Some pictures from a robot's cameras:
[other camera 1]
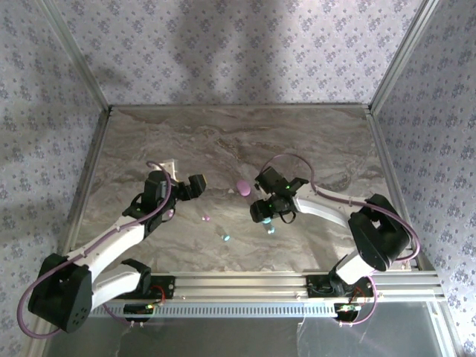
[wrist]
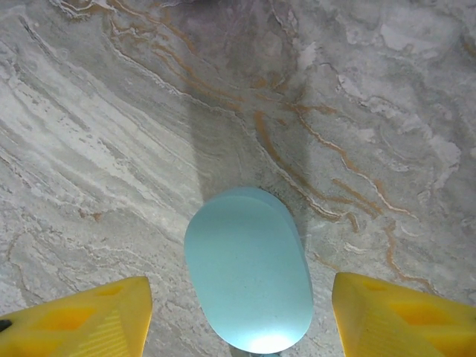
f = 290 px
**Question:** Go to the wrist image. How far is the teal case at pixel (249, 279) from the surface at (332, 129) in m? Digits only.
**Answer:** 0.064

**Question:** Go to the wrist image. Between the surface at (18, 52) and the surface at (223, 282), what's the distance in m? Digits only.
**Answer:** 0.134

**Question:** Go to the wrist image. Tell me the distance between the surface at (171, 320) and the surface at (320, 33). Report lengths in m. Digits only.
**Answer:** 0.138

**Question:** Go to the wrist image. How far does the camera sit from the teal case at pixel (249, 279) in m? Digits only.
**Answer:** 0.081

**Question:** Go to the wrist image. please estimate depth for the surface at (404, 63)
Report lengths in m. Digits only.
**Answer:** 0.101

